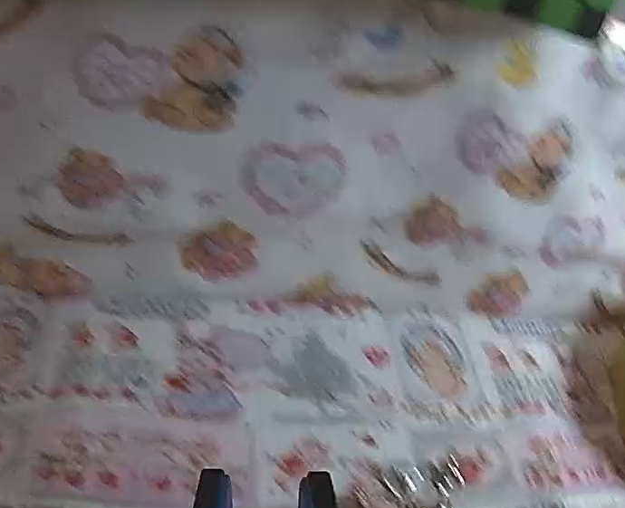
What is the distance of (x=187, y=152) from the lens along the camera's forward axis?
0.603 ft

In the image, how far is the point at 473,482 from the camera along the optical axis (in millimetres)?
184

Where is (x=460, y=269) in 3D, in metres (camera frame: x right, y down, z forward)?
(0.065, 0.006, 0.240)

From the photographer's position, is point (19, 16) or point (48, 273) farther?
point (48, 273)

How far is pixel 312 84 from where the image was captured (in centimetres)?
17.6

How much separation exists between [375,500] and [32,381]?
0.416 feet

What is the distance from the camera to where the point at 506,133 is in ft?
0.648

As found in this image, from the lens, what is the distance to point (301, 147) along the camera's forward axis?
0.627ft

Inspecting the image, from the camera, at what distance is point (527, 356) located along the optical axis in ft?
0.795

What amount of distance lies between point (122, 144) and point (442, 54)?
11.0cm

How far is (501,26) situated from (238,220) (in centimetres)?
11.8

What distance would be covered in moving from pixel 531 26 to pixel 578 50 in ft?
0.076

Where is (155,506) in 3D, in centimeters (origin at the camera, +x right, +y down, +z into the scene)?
(-4.7, 7.5, 15.0)

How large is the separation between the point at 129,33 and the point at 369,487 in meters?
0.164

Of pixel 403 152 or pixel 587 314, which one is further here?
pixel 587 314

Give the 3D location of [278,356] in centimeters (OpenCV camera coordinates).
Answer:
(-1.3, 3.9, 21.1)

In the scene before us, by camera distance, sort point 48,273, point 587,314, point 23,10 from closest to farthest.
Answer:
point 23,10
point 48,273
point 587,314

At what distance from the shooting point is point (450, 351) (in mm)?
234

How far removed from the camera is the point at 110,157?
0.178m

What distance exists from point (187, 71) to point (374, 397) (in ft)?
0.439

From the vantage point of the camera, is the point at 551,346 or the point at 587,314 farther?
the point at 587,314

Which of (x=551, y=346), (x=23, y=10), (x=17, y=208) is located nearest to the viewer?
(x=23, y=10)

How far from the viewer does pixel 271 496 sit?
0.163 metres
